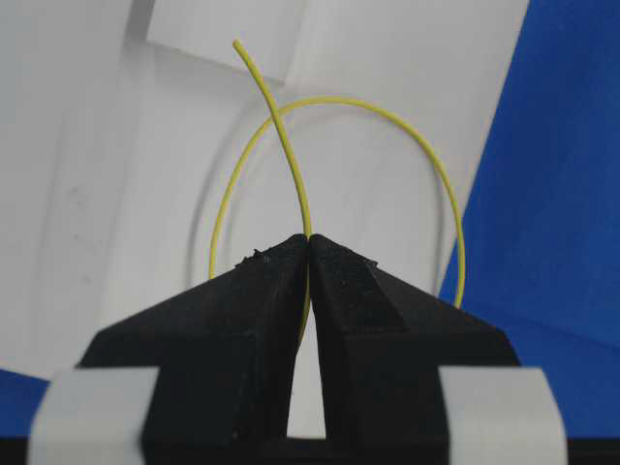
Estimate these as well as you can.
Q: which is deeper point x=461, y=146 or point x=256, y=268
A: Point x=461, y=146
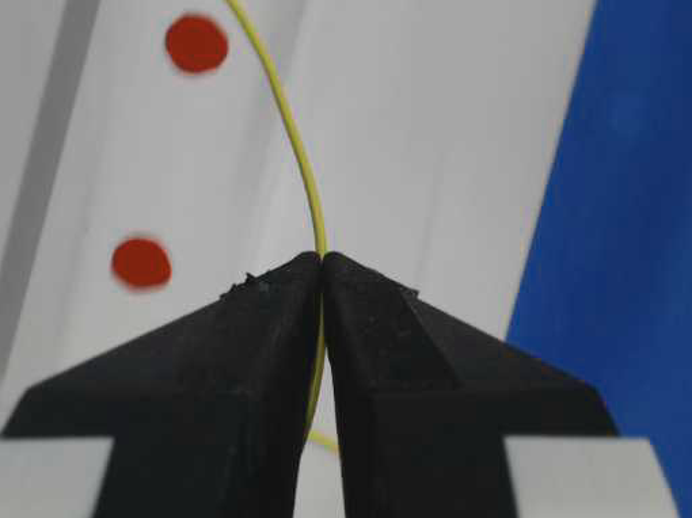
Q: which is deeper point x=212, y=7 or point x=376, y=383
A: Point x=212, y=7
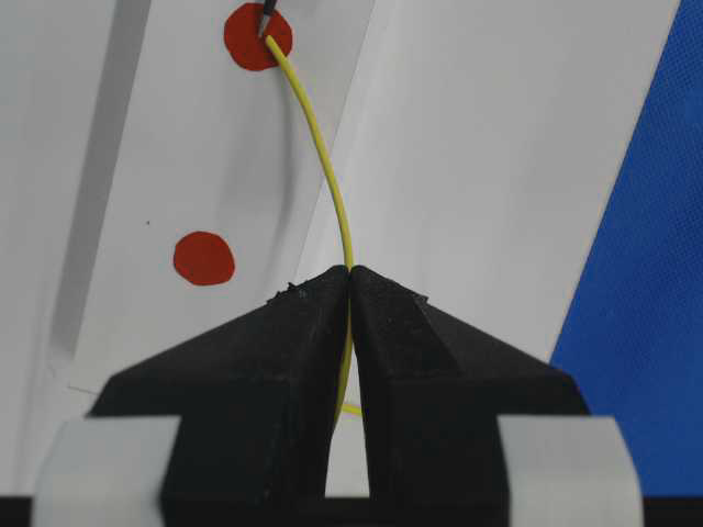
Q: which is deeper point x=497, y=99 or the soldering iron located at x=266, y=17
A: Point x=497, y=99
